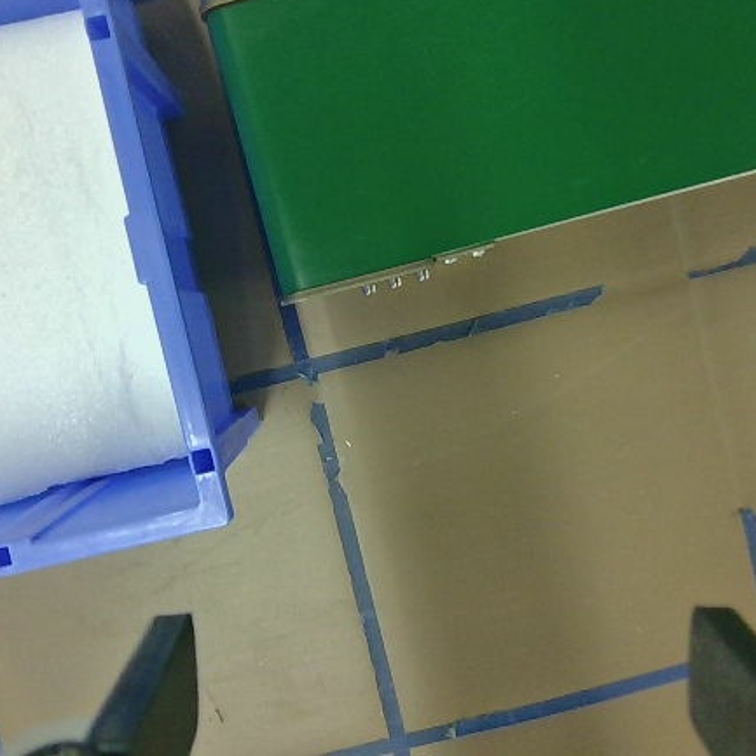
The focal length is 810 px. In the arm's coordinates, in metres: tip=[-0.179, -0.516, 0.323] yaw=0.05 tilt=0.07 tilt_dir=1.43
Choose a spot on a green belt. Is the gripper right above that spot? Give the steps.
Green belt: pixel (563, 91)
Where the gripper would land: (387, 415)
Offset right in the image ≈ 0.090 m
Offset up in the image ≈ 0.176 m
Image right, in the arm's axes = (cos(yaw), sin(yaw)) = (cos(0.05), sin(0.05)) = (0.999, 0.050)
Image up, in the arm's axes = (-sin(yaw), cos(yaw)) = (-0.050, 0.999)
Move = offset right × image right + offset up × image up = 0.090 × (0.999, 0.050) + 0.176 × (-0.050, 0.999) = (0.081, 0.180) m
Target = tip + move = (-0.179, -0.516) + (0.081, 0.180) = (-0.098, -0.336) m
Distance to move = √(0.081² + 0.180²) = 0.197 m
Lined up (within 0.02 m)? 0.197 ≥ 0.02, so no
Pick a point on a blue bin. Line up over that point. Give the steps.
Blue bin: pixel (166, 268)
Where the gripper would land: (387, 415)
Offset right in the image ≈ -0.099 m
Offset up in the image ≈ 0.083 m
Image right, in the arm's axes = (cos(yaw), sin(yaw)) = (cos(0.05), sin(0.05)) = (0.999, 0.050)
Image up, in the arm's axes = (-sin(yaw), cos(yaw)) = (-0.050, 0.999)
Move = offset right × image right + offset up × image up = -0.099 × (0.999, 0.050) + 0.083 × (-0.050, 0.999) = (-0.103, 0.078) m
Target = tip + move = (-0.179, -0.516) + (-0.103, 0.078) = (-0.282, -0.438) m
Distance to move = √((-0.103)² + 0.078²) = 0.129 m
Lined up before moving (within 0.02 m)? 0.129 ≥ 0.02, so no
